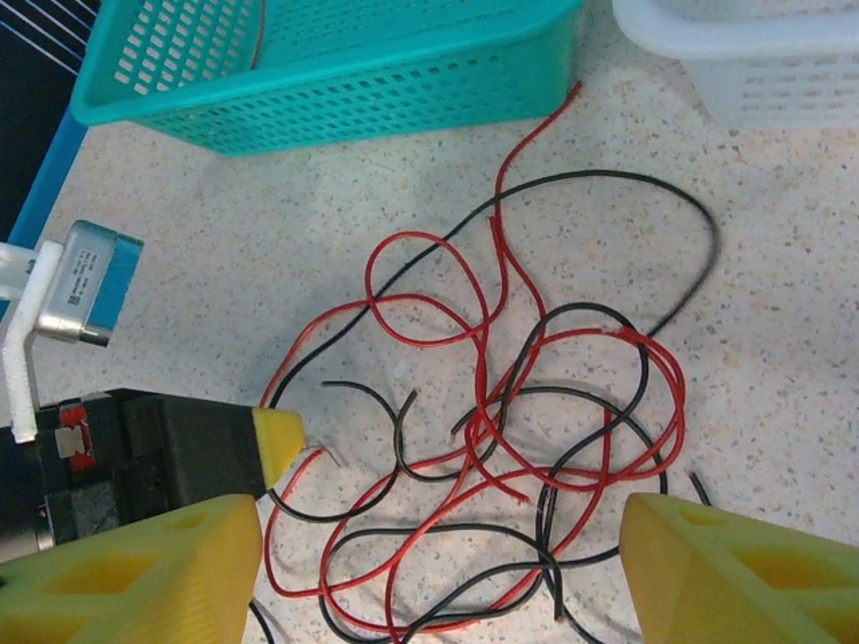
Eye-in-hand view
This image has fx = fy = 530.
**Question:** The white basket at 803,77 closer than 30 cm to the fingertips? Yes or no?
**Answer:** Yes.

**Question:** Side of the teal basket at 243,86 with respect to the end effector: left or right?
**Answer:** left

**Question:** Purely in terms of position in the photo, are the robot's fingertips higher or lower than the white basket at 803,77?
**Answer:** Lower.

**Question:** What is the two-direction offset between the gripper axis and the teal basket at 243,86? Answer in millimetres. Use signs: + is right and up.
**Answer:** [-101, 65]

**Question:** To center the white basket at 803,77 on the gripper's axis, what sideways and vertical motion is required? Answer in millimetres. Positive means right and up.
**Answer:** [137, 70]

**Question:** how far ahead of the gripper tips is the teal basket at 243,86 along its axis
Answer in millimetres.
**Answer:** 234

